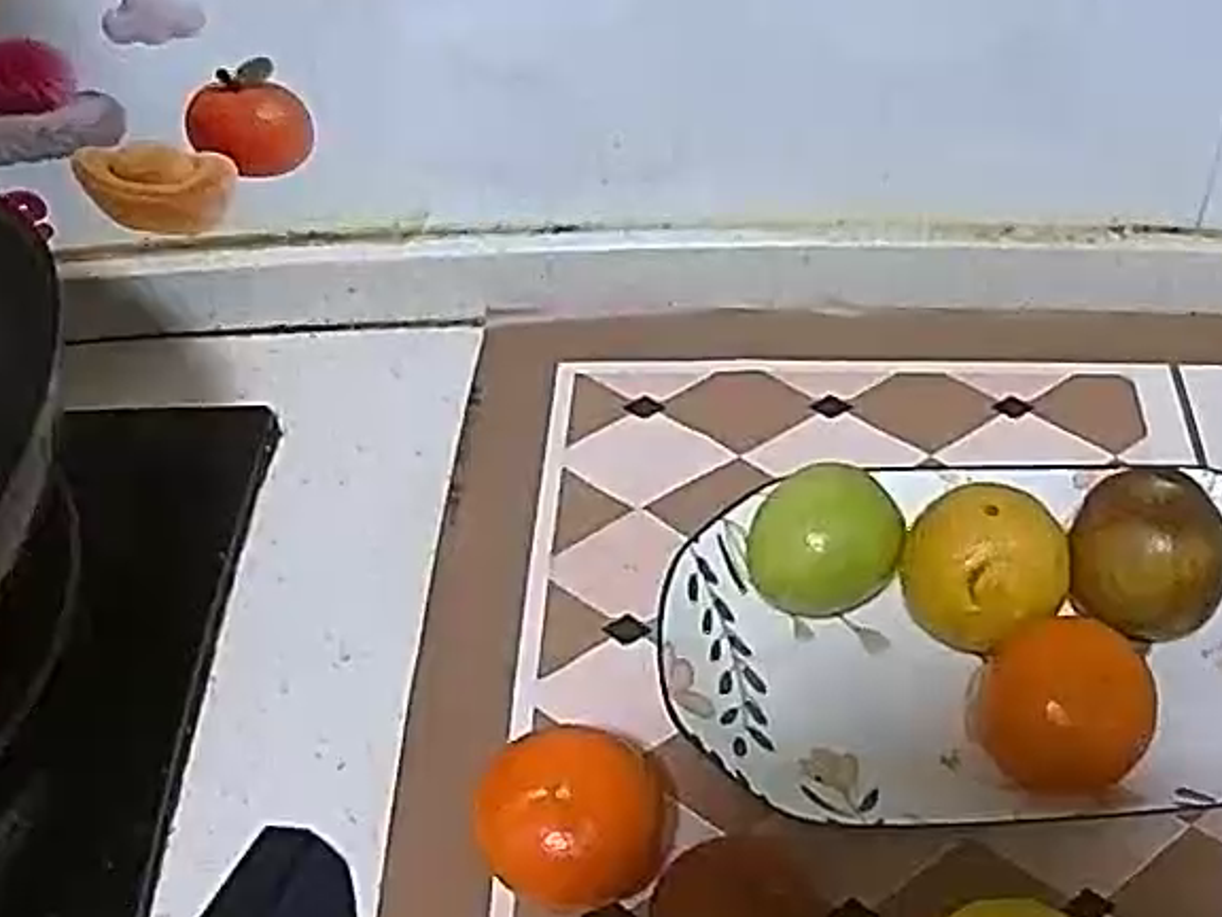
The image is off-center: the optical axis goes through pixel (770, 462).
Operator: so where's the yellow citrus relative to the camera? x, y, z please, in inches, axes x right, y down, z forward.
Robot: (2.7, 1.2, 17.5)
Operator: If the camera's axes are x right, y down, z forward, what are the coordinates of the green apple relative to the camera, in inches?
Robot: (0.5, 0.8, 18.3)
